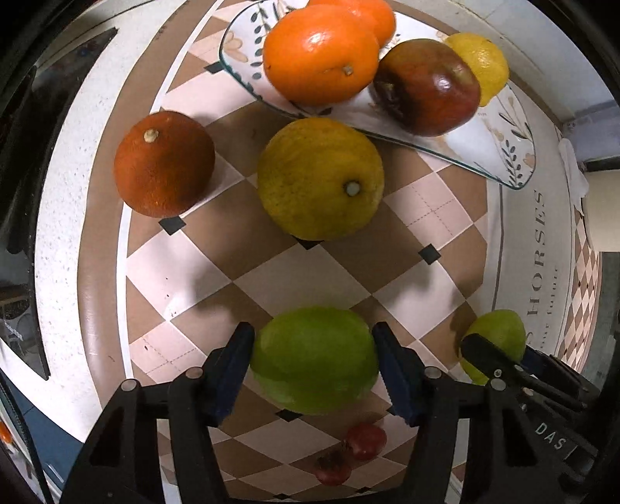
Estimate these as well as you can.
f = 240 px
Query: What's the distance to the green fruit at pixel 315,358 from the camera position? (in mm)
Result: It's 89 millimetres away.
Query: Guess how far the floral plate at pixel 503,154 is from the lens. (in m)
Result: I'd estimate 0.147 metres.
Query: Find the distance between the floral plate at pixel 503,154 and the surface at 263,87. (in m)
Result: Roughly 0.205 metres.
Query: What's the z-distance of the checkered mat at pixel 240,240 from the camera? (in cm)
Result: Approximately 13.1 centimetres.
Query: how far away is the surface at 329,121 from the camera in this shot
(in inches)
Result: That's 3.4 inches.
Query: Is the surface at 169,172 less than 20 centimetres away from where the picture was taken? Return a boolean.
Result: true
